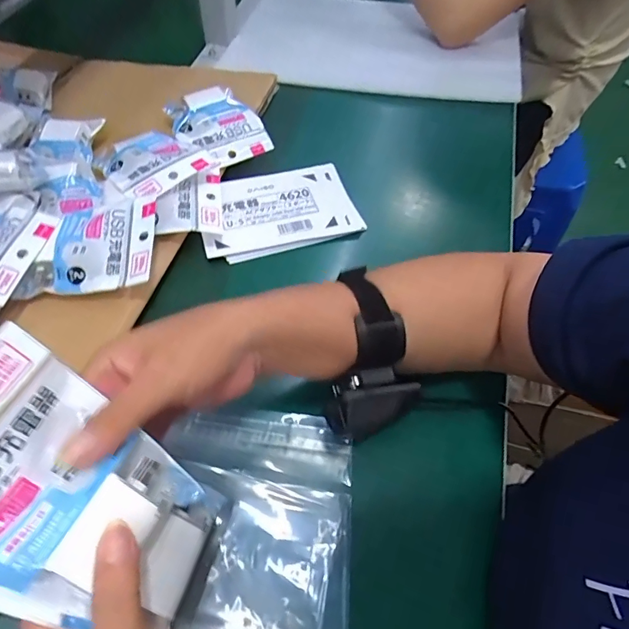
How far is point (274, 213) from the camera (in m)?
0.48
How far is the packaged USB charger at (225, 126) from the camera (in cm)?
52.7
